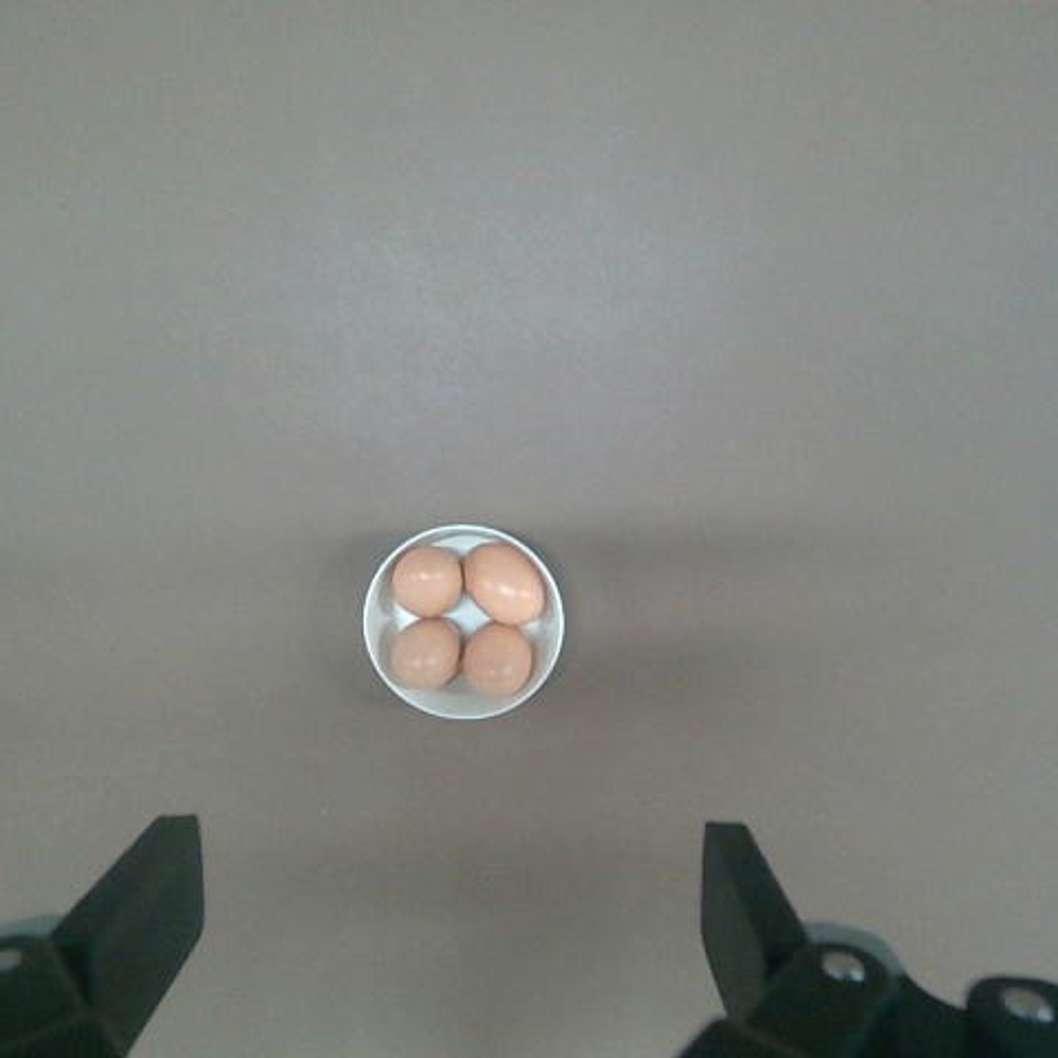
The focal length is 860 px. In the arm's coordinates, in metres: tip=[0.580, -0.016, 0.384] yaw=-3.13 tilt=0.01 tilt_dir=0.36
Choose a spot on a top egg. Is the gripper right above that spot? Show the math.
Top egg: pixel (426, 574)
Going straight down, the gripper lands at: (499, 562)
Gap right in the image ≈ -0.042 m
Gap up in the image ≈ -0.005 m
Image right, in the arm's axes = (cos(yaw), sin(yaw)) = (cos(-3.13), sin(-3.13)) = (-1.000, -0.012)
Image up, in the arm's axes = (-sin(yaw), cos(yaw)) = (0.012, -1.000)
Move = gap right * image right + gap up * image up = -0.042 * (-1.000, -0.012) + (-0.005) * (0.012, -1.000) = (0.042, 0.006) m
Goal = tip + move = (0.580, -0.016) + (0.042, 0.006) = (0.622, -0.010) m
Distance to move = sqrt(0.042^2 + 0.006^2) = 0.042 m
Lined up (within 0.02 m)? 0.042 >= 0.02, so no
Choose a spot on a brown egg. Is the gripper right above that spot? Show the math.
Brown egg: pixel (503, 583)
Going straight down, the gripper lands at: (499, 562)
Gap right in the image ≈ 0.003 m
Gap up in the image ≈ -0.012 m
Image right, in the arm's axes = (cos(yaw), sin(yaw)) = (cos(-3.13), sin(-3.13)) = (-1.000, -0.012)
Image up, in the arm's axes = (-sin(yaw), cos(yaw)) = (0.012, -1.000)
Move = gap right * image right + gap up * image up = 0.003 * (-1.000, -0.012) + (-0.012) * (0.012, -1.000) = (-0.003, 0.012) m
Goal = tip + move = (0.580, -0.016) + (-0.003, 0.012) = (0.577, -0.004) m
Distance to move = sqrt((-0.003)^2 + 0.012^2) = 0.012 m
Lined up (within 0.02 m)? 0.012 < 0.02, so yes
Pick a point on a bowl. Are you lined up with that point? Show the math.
Bowl: pixel (455, 699)
Going straight down, the gripper lands at: (499, 562)
Gap right in the image ≈ -0.027 m
Gap up in the image ≈ -0.084 m
Image right, in the arm's axes = (cos(yaw), sin(yaw)) = (cos(-3.13), sin(-3.13)) = (-1.000, -0.012)
Image up, in the arm's axes = (-sin(yaw), cos(yaw)) = (0.012, -1.000)
Move = gap right * image right + gap up * image up = -0.027 * (-1.000, -0.012) + (-0.084) * (0.012, -1.000) = (0.026, 0.084) m
Goal = tip + move = (0.580, -0.016) + (0.026, 0.084) = (0.606, 0.068) m
Distance to move = sqrt(0.026^2 + 0.084^2) = 0.088 m
Lined up (within 0.02 m)? 0.088 >= 0.02, so no
